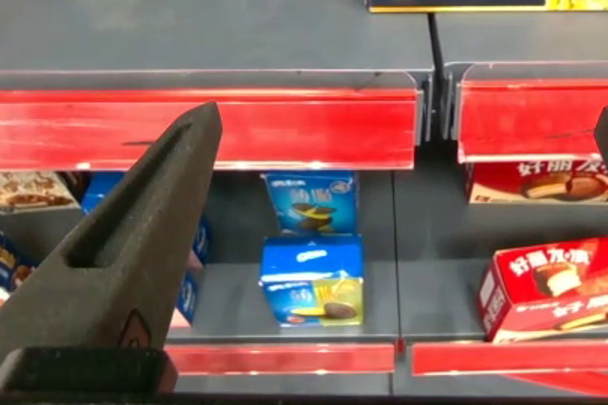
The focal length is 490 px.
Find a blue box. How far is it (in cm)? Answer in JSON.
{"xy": [310, 280], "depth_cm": 47.1}
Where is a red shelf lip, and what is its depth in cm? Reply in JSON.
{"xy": [330, 128], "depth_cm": 22.9}
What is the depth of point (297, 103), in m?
0.222
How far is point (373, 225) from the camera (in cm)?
64.3
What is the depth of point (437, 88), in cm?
23.3
